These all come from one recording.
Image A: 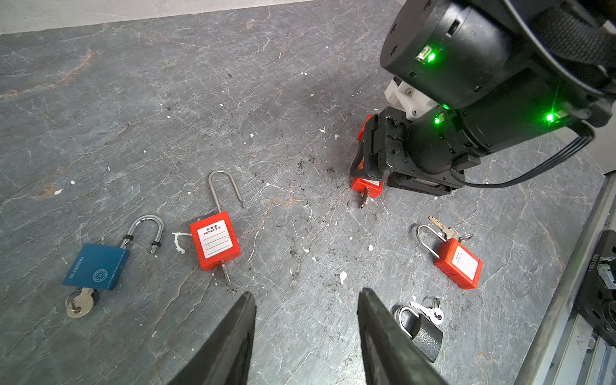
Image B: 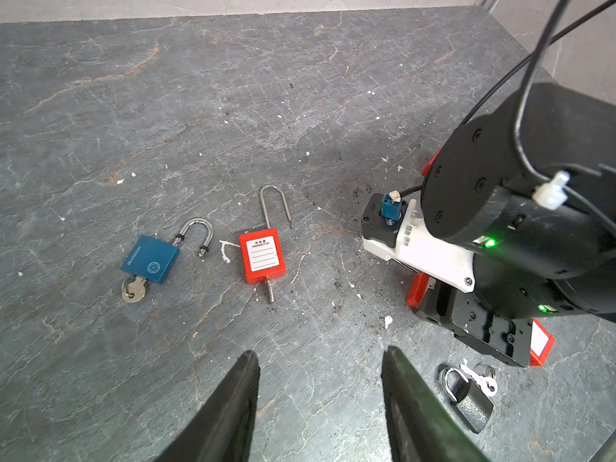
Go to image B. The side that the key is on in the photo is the right.
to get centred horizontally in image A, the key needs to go right.
